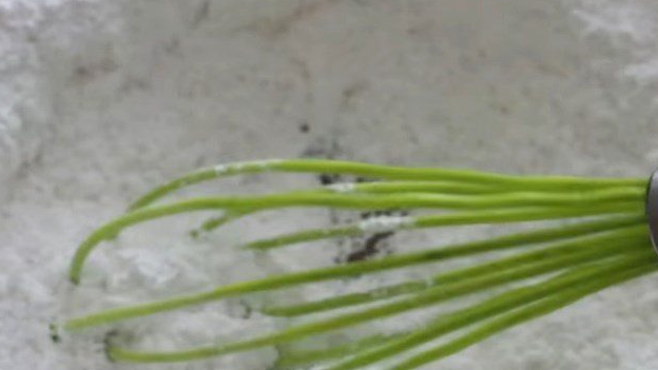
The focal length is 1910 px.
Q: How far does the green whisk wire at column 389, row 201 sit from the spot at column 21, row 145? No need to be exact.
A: 98 mm
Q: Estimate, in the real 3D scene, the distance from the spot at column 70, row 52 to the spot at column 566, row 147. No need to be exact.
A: 124 mm
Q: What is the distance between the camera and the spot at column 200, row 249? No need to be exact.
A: 463 mm
